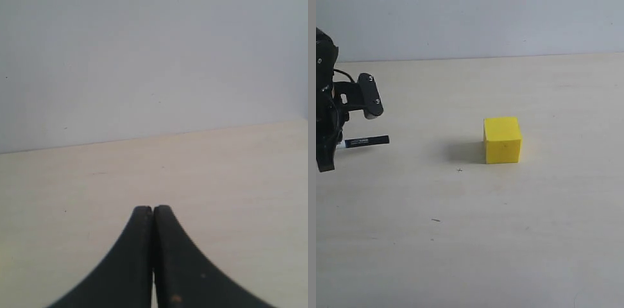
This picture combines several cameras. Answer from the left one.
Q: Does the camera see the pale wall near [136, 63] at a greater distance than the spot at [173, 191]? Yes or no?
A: Yes.
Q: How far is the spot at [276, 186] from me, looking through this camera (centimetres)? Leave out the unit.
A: 48.1
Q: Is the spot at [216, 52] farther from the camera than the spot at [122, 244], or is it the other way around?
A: spot at [216, 52]
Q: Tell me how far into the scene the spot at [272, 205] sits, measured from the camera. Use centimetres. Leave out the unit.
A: 44.2
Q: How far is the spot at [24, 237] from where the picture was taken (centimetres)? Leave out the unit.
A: 41.9
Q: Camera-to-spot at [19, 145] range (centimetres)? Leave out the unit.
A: 67.7
